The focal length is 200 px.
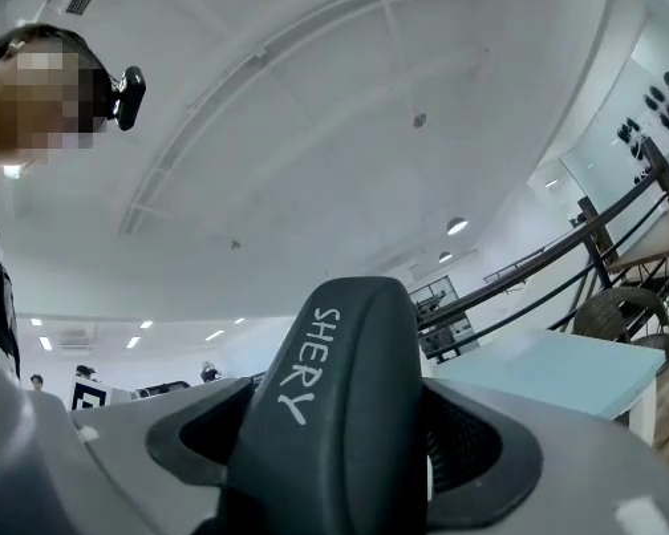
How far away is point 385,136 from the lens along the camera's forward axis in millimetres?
2984

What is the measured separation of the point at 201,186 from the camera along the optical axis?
247.6cm

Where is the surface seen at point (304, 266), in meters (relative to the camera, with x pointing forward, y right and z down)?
(5.601, -0.837, -0.038)

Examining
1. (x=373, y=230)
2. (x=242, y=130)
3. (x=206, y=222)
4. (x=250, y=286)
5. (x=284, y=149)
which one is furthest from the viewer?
(x=373, y=230)

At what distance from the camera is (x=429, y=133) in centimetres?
311.9

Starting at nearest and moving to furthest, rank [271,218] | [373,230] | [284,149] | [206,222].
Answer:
[284,149], [206,222], [271,218], [373,230]

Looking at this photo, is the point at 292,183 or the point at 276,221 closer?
the point at 292,183

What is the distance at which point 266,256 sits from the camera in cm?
463.0

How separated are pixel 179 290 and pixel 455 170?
6265 millimetres

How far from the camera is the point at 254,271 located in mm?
4392

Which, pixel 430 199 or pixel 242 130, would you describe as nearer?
pixel 242 130

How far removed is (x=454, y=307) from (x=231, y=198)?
10.698 ft

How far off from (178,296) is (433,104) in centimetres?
534.6

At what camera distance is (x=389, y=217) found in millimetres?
4953

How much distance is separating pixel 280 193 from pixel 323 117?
4.578 ft

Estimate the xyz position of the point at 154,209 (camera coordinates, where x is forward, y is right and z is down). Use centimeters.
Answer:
(227.9, -257.5, -88.3)

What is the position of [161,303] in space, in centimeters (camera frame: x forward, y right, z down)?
(270.9, -289.8, 56.1)

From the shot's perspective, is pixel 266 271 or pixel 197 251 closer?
pixel 197 251

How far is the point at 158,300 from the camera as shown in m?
2.67

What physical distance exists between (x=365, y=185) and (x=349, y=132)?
125.6 cm

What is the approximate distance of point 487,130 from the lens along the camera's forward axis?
2.85 m

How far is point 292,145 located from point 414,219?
13.032 feet

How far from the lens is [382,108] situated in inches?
98.75
